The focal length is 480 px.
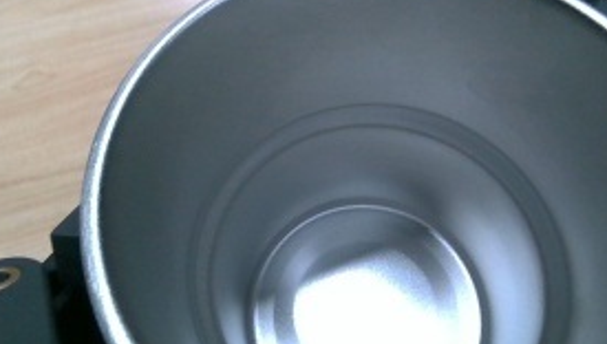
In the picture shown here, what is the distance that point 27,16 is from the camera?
0.283 m

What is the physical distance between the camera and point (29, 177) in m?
0.229

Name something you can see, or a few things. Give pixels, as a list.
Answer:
- cup (411, 203)

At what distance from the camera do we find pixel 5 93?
25.4cm

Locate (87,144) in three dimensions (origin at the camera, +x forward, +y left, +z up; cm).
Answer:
(23.7, 10.5, 1.4)

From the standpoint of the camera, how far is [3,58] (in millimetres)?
266

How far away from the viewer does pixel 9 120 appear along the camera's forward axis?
0.245 metres

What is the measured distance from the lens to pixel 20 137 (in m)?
0.240

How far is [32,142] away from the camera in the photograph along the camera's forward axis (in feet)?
0.782

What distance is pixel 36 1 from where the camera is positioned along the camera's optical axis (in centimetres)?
28.9

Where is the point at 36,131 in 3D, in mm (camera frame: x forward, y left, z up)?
(242, 132, 20)
